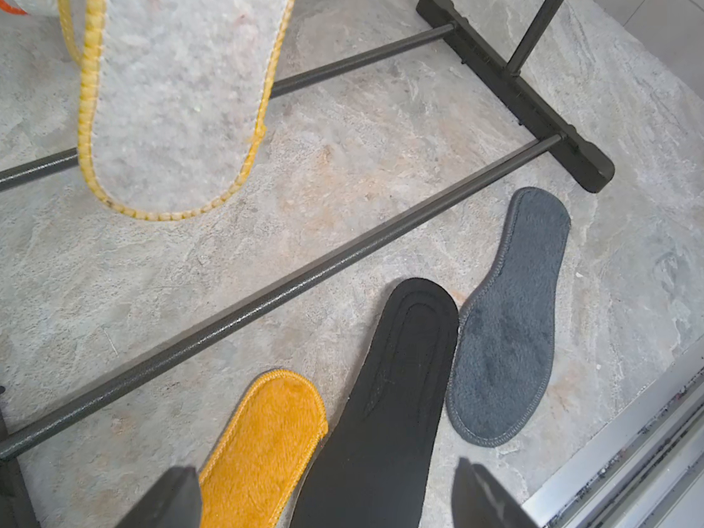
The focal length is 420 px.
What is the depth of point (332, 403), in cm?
30.5
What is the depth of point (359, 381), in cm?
30.8
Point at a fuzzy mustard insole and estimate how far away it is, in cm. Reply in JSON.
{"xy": [277, 429], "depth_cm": 28.5}
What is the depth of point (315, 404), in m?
0.30
